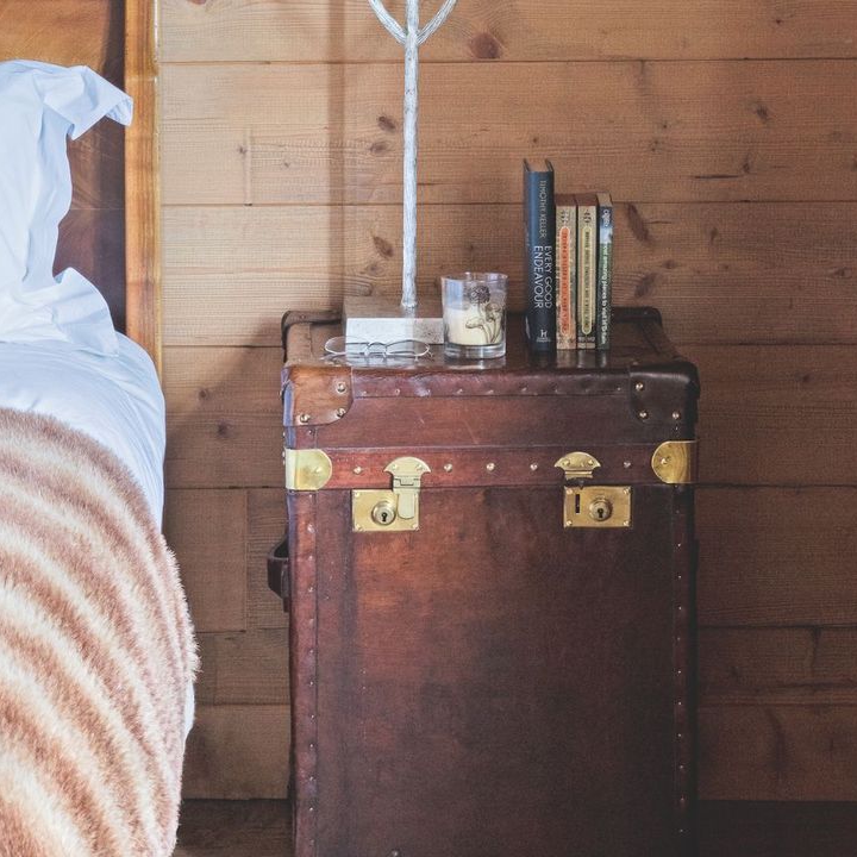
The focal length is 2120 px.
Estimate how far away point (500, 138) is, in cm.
299.0
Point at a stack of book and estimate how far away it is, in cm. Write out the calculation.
Location: (567, 264)
Endpoints: (549, 162), (575, 348)
Apparent size = √((575 − 549)² + (348 − 162)²) = 188 px
Real size ≈ 24.6 cm
Depth = focal length × real size / apparent size = 2120 × 24.6 / 188 = 277.4 cm
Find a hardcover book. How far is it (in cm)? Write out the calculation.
Location: (539, 255)
Endpoints: (540, 351), (543, 162)
Apparent size = √((543 − 540)² + (351 − 162)²) = 189 px
Real size ≈ 24.7 cm
Depth = focal length × real size / apparent size = 2120 × 24.7 / 189 = 277.1 cm
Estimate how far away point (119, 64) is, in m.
2.960
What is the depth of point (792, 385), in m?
3.051
